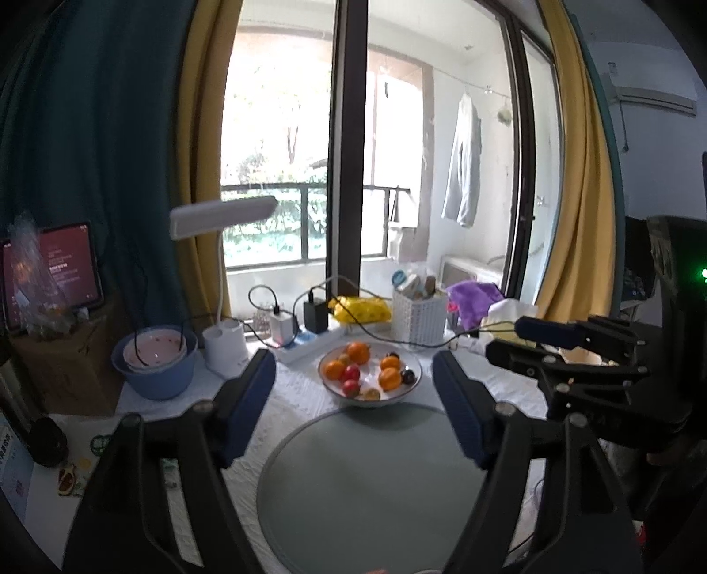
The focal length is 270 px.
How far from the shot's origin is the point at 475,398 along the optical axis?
81 mm

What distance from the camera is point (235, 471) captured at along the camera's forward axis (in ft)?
0.82

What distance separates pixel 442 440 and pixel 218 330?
419 millimetres

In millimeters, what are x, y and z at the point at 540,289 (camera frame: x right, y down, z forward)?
(833, 19, 989)

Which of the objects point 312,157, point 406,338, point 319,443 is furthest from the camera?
point 312,157

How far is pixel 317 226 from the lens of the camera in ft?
2.20

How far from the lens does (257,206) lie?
33.7 centimetres

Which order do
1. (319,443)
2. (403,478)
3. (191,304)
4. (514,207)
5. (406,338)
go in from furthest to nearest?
(514,207), (406,338), (191,304), (319,443), (403,478)

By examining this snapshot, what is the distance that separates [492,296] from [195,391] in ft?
2.37

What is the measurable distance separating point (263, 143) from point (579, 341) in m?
0.65

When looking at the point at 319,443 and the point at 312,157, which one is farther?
the point at 312,157

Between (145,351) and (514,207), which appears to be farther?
(514,207)

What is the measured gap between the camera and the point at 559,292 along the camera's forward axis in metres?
0.92

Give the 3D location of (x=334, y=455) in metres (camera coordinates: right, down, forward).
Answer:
(-0.021, 0.215, 0.295)

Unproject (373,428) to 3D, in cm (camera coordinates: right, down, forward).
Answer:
(3.0, 20.0, 34.3)

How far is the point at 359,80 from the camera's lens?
51.4cm

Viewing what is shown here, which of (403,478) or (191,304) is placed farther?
(191,304)

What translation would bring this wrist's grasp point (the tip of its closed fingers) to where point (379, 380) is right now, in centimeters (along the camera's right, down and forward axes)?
(4.4, 11.5, 28.0)

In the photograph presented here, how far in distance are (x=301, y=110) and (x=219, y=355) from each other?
1.869ft

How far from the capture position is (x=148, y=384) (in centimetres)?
29.9

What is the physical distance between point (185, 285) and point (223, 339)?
12.7 cm

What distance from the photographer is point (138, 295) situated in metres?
0.42

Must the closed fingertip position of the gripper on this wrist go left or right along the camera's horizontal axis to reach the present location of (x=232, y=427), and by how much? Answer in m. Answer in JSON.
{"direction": "left", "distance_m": 0.038}

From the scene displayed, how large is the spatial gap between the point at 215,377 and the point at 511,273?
1.13 metres

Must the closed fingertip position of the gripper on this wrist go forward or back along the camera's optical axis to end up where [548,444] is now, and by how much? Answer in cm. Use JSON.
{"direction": "back", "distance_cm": 7.4}

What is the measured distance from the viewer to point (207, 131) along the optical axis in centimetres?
33.4

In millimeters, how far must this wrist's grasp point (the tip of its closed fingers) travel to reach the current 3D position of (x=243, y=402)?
61
